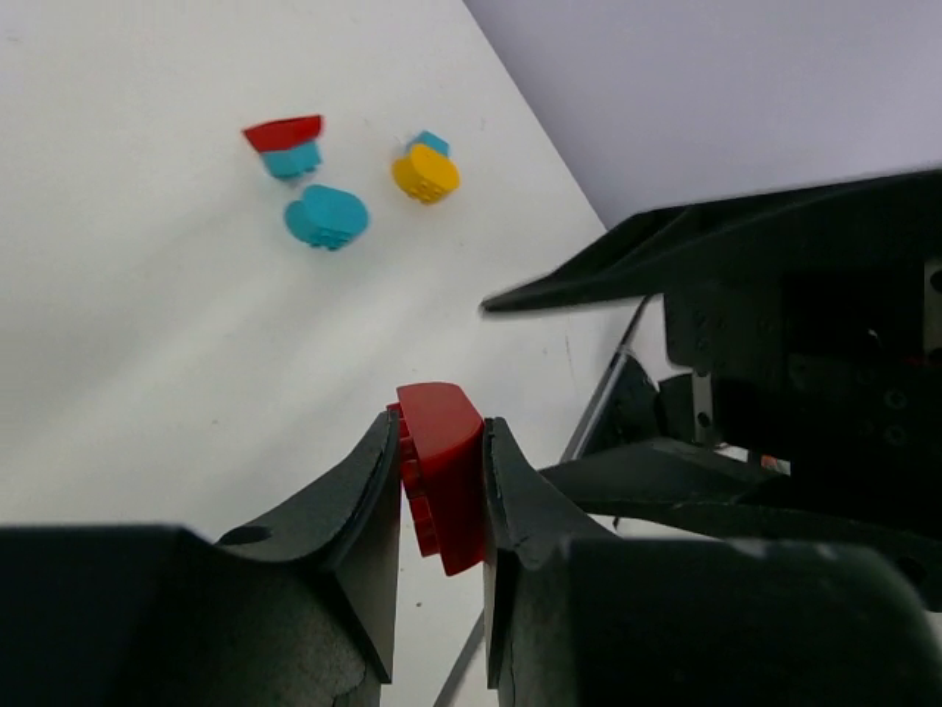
Question: Tell me how wide the cyan lego @ column 328, row 217 is.
Answer: approximately 53 millimeters

Question: is the yellow lego @ column 427, row 176 over 30 millimeters wide
Yes or no?
Answer: yes

Question: Which one is more in the foreground, the cyan lego @ column 328, row 217 or the yellow lego @ column 427, row 176?
Answer: the cyan lego

